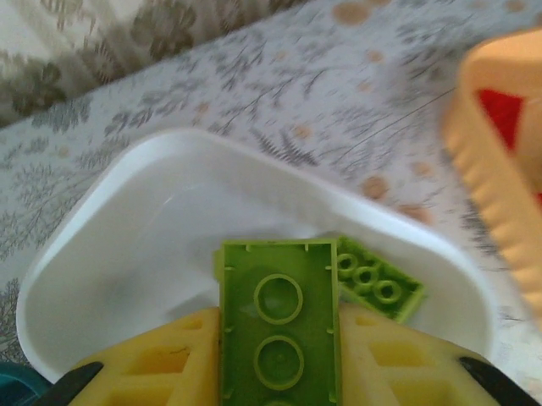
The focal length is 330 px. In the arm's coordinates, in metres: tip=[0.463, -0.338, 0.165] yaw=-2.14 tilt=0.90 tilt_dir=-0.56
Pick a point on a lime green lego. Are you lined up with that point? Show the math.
Lime green lego: pixel (279, 295)
Where the gripper would land, going straight down: (280, 324)
Error right in the image ≈ 0.001 m
Error up in the image ≈ 0.006 m
Image right, in the arm's axes = (cos(yaw), sin(yaw)) = (cos(-2.14), sin(-2.14)) = (-0.539, -0.842)
Image up, in the arm's axes = (-sin(yaw), cos(yaw)) = (0.842, -0.539)
Move = error right * image right + error up * image up = 0.001 * (-0.539, -0.842) + 0.006 * (0.842, -0.539) = (0.005, -0.004) m
New position = tip + move = (0.463, -0.338) + (0.005, -0.004) = (0.468, -0.342) m
Length of the move = sqrt(0.005^2 + (-0.004)^2) = 0.006 m
Lined up (within 0.02 m)? 0.006 < 0.02, so yes
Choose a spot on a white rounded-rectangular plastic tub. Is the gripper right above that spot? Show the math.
White rounded-rectangular plastic tub: pixel (124, 266)
Where the gripper would land, going straight down: (280, 324)
Error right in the image ≈ -0.117 m
Error up in the image ≈ 0.056 m
Image right, in the arm's axes = (cos(yaw), sin(yaw)) = (cos(-2.14), sin(-2.14)) = (-0.539, -0.842)
Image up, in the arm's axes = (-sin(yaw), cos(yaw)) = (0.842, -0.539)
Move = error right * image right + error up * image up = -0.117 * (-0.539, -0.842) + 0.056 * (0.842, -0.539) = (0.110, 0.068) m
New position = tip + move = (0.463, -0.338) + (0.110, 0.068) = (0.573, -0.270) m
Length of the move = sqrt(0.110^2 + 0.068^2) = 0.129 m
Lined up (within 0.02 m)? 0.129 >= 0.02, so no
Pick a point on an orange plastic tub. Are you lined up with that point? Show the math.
Orange plastic tub: pixel (475, 122)
Where the gripper would land, going straight down: (280, 324)
Error right in the image ≈ 0.133 m
Error up in the image ≈ 0.132 m
Image right, in the arm's axes = (cos(yaw), sin(yaw)) = (cos(-2.14), sin(-2.14)) = (-0.539, -0.842)
Image up, in the arm's axes = (-sin(yaw), cos(yaw)) = (0.842, -0.539)
Move = error right * image right + error up * image up = 0.133 * (-0.539, -0.842) + 0.132 * (0.842, -0.539) = (0.039, -0.183) m
New position = tip + move = (0.463, -0.338) + (0.039, -0.183) = (0.502, -0.521) m
Length of the move = sqrt(0.039^2 + (-0.183)^2) = 0.187 m
Lined up (within 0.02 m)? 0.187 >= 0.02, so no
